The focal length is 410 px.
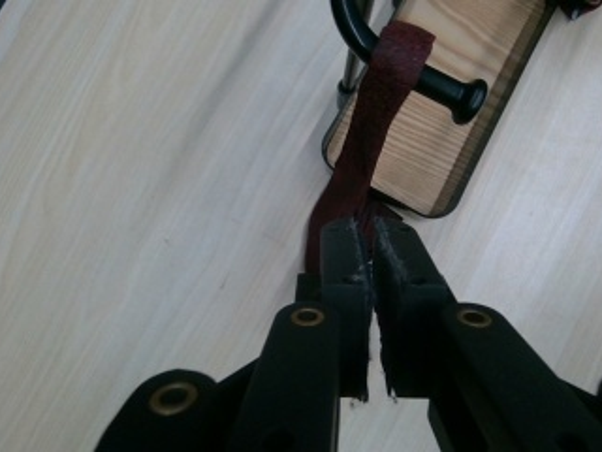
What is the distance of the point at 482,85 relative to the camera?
0.356 ft

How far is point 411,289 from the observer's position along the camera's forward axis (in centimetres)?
7.7

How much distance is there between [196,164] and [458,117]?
23.0cm

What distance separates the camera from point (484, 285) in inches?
11.26

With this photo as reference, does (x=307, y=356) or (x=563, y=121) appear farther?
(x=563, y=121)

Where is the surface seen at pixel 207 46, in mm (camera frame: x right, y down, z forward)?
(-70, -136, 314)

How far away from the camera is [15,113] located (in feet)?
1.056

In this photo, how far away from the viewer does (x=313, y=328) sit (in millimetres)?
70

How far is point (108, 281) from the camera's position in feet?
1.012

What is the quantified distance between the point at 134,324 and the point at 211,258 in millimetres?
74

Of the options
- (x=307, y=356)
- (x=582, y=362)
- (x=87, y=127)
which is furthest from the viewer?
(x=87, y=127)

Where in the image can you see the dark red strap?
(373, 142)

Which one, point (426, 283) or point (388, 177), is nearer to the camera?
point (426, 283)

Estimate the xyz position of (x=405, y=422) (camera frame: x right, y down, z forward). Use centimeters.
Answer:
(7.5, 14.0, 28.5)

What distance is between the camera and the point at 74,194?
0.314 metres

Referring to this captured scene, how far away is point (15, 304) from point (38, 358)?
43mm

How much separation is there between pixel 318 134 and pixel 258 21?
99mm

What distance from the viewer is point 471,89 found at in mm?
108
